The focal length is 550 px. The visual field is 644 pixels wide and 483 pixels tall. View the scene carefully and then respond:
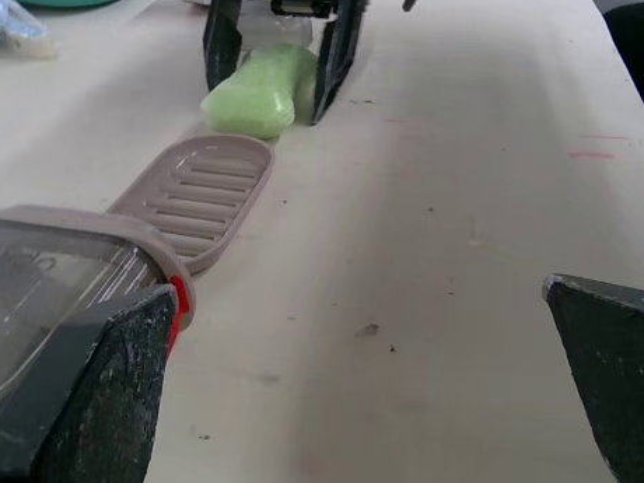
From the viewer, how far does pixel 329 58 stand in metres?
0.30

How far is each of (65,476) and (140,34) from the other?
0.44 m

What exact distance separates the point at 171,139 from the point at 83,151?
47mm

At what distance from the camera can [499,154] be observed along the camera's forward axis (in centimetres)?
26.6

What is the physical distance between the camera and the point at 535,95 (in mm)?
316

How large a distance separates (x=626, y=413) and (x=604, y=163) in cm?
20.9

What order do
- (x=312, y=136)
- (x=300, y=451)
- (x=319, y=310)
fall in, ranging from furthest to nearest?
(x=312, y=136), (x=319, y=310), (x=300, y=451)

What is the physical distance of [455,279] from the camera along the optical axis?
0.20 meters

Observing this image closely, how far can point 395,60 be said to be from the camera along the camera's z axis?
36.2cm

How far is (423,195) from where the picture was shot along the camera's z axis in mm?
241

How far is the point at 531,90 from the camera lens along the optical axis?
12.71 inches

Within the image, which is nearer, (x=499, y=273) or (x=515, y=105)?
(x=499, y=273)

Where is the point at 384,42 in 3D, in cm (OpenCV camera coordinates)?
(4.4, -14.0, 38.8)

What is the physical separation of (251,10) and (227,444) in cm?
27.6

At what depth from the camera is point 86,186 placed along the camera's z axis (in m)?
0.26

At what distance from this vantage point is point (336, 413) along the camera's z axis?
156 millimetres

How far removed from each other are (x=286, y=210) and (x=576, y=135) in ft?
0.51

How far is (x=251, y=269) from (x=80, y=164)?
13.2 cm

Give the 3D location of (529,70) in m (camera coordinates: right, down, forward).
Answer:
(0.130, -0.107, 0.345)

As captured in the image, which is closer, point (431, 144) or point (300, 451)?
point (300, 451)

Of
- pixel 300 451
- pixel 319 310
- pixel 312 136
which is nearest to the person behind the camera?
pixel 300 451

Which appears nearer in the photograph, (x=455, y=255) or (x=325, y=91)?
(x=455, y=255)

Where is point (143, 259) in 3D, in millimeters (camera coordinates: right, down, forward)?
(-53, 5, 162)
